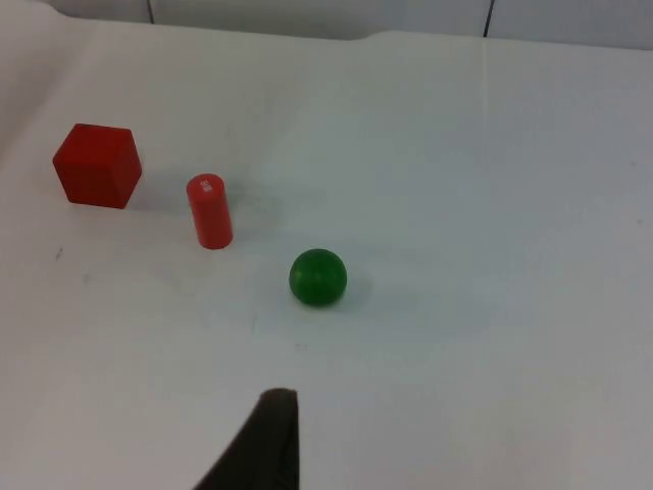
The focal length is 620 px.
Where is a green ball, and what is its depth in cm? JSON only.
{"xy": [318, 273], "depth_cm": 45.1}
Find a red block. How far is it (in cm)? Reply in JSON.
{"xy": [96, 162], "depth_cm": 50.4}
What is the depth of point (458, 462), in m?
0.395
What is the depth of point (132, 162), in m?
0.540
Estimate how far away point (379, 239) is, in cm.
52.0
